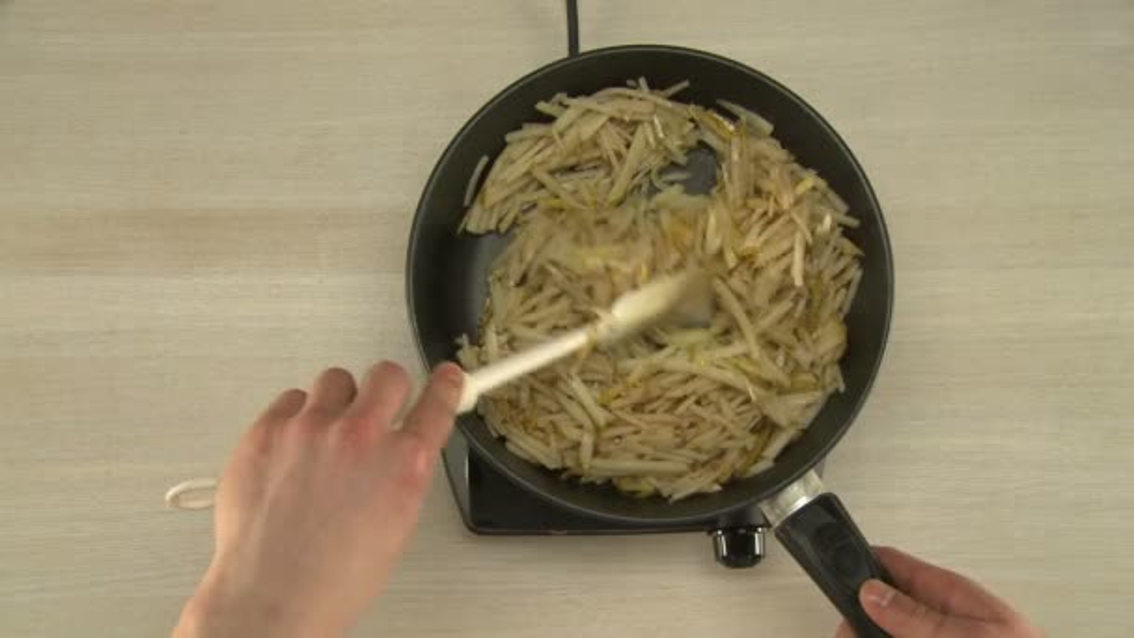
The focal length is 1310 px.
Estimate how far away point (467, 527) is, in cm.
79.9
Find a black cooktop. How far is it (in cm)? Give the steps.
Location: (543, 517)
Opposite edges: (450, 484), (763, 547)
Size in the image = √((763 − 450)² + (547 − 484)²) = 319 px
Actual size ≈ 19.2 cm
Depth = focal length × actual size / size in the image = 1310 × 19.2 / 319 = 78.8 cm
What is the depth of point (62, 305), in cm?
83.3
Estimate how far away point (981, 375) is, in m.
0.843
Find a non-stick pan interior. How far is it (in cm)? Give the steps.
Location: (470, 260)
Opposite edges: (422, 204), (888, 319)
Size in the image = √((888 − 422)² + (319 − 204)²) = 480 px
Actual size ≈ 29.6 cm
Depth = focal length × actual size / size in the image = 1310 × 29.6 / 480 = 80.8 cm
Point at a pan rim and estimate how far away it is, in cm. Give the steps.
Location: (756, 493)
Opposite edges: (502, 90), (804, 471)
Size in the image = √((804 − 502)² + (471 − 90)²) = 486 px
Actual size ≈ 27.0 cm
Depth = focal length × actual size / size in the image = 1310 × 27.0 / 486 = 72.8 cm
